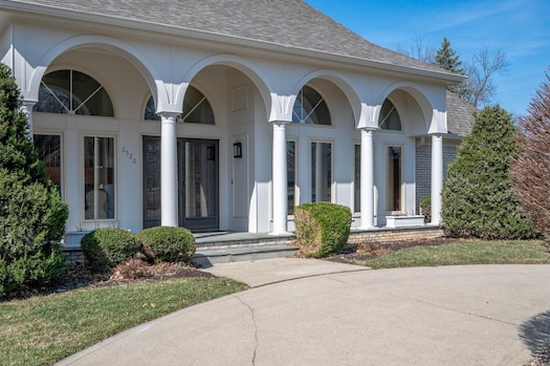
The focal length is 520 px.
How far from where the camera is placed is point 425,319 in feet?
19.1

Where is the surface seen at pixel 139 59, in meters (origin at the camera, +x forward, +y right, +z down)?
(9.65, -2.51, -2.29)

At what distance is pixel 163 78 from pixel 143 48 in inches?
25.5

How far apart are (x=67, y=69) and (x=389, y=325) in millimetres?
8563

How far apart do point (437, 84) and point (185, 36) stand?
7.46 m

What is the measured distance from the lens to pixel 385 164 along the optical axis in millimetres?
15019

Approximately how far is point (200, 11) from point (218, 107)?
2.36 meters

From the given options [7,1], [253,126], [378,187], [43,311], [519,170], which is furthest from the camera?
[378,187]

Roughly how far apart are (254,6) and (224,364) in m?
11.2

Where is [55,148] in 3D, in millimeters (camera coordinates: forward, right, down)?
(10684, -4548, -714)

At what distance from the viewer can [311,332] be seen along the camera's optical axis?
5.26 m

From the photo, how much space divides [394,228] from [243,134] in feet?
14.6

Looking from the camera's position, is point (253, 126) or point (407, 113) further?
point (407, 113)

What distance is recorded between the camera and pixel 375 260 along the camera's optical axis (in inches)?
384

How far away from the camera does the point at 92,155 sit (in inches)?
436

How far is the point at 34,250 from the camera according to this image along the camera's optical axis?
6.65 m

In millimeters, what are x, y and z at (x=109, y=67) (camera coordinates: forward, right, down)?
(11230, -3582, -2492)

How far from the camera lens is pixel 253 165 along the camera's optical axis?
12242 millimetres

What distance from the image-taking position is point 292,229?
41.4ft

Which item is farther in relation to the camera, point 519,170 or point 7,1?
point 7,1

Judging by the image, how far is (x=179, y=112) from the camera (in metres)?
9.94

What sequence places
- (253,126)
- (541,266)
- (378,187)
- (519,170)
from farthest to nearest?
(378,187), (253,126), (541,266), (519,170)
